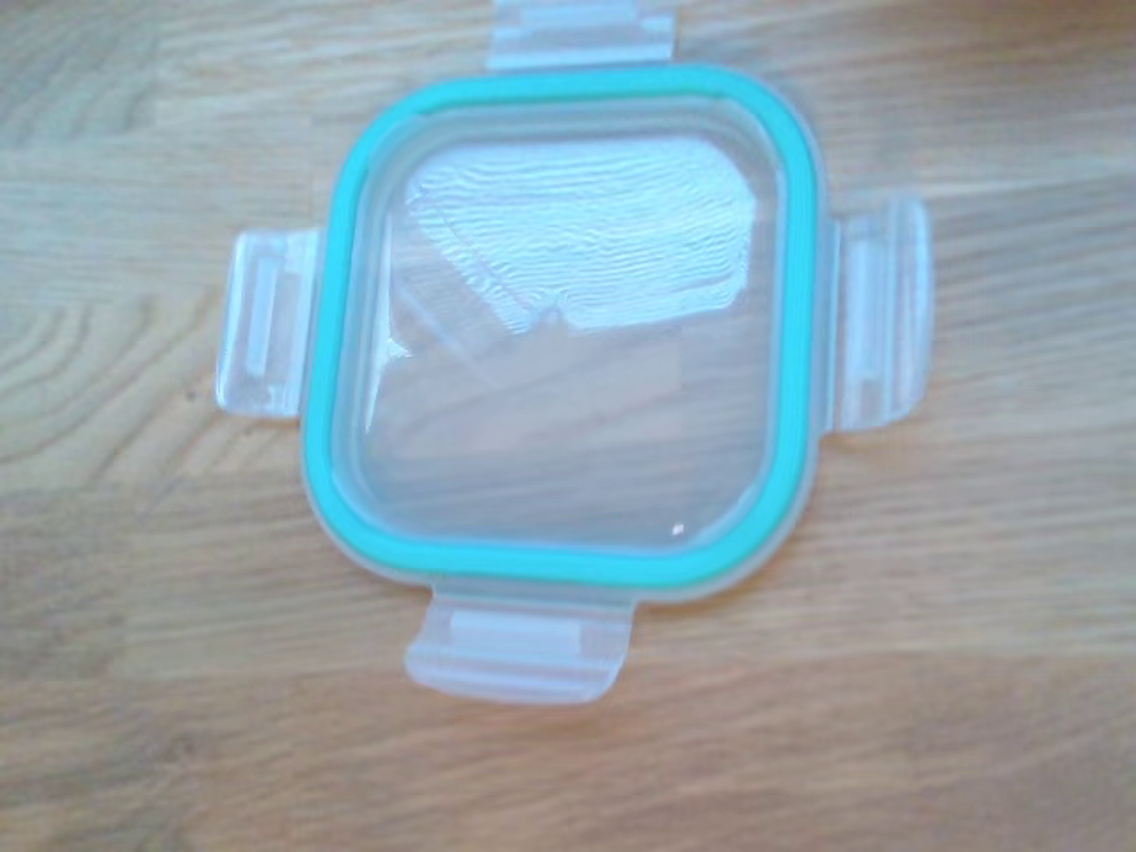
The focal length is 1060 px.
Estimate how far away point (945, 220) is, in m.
0.25
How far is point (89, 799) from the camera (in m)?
0.27
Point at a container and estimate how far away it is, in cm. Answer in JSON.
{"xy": [577, 327], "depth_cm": 26.5}
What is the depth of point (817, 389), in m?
0.24
